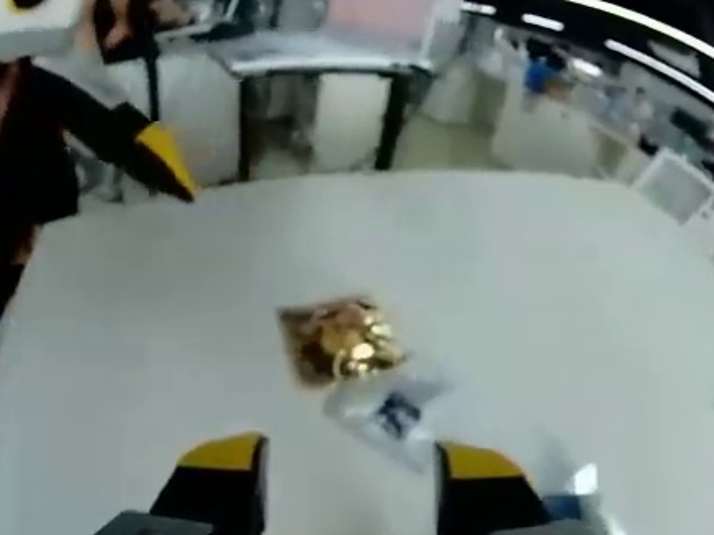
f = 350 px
Grasp planning: width of the gold packet? Tell me briefly. Answer: The real-world width of the gold packet is close to 6.5 cm.
If I'm looking through this camera, how far away is the gold packet? Tell me briefly. Answer: In camera coordinates, the gold packet has a depth of 20.9 cm.
